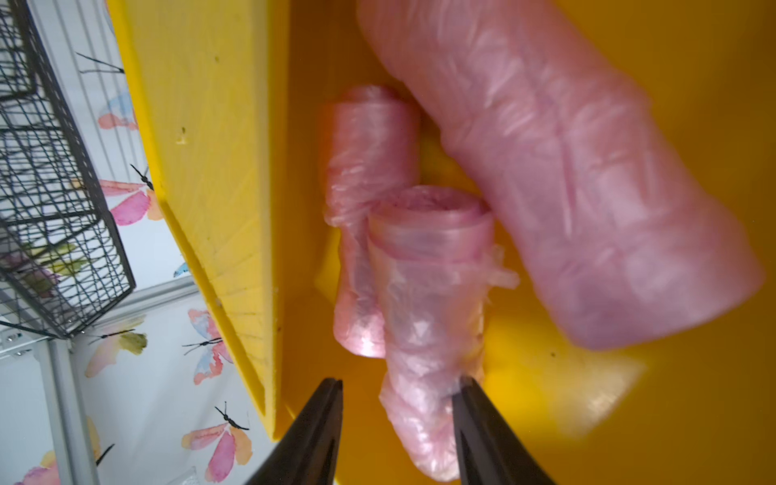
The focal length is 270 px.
How far from the tips of my gripper is the pink roll at (639, 260)? Answer: The fingertips are 0.080 metres from the pink roll at (639, 260).
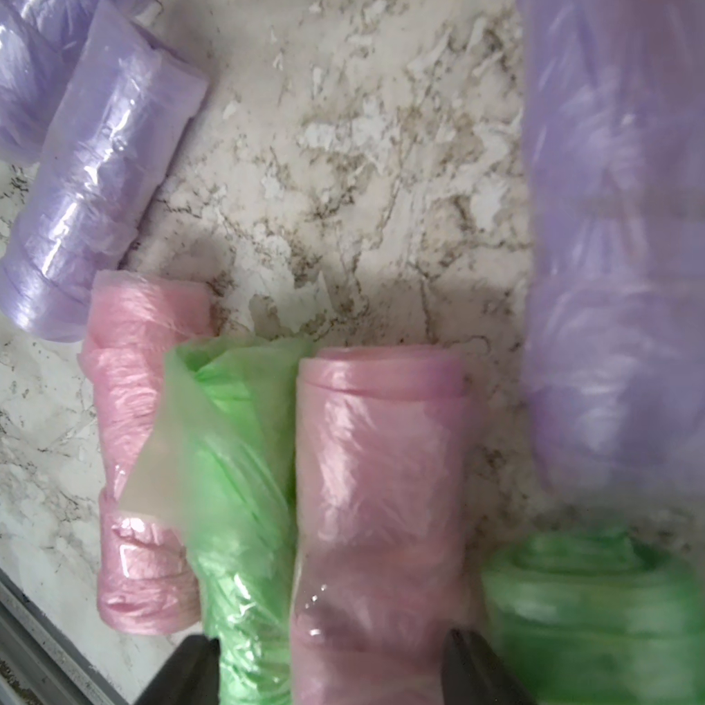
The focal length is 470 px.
How far from the tips of my gripper is the purple roll at (649, 358)? Answer: The fingertips are 0.079 metres from the purple roll at (649, 358).
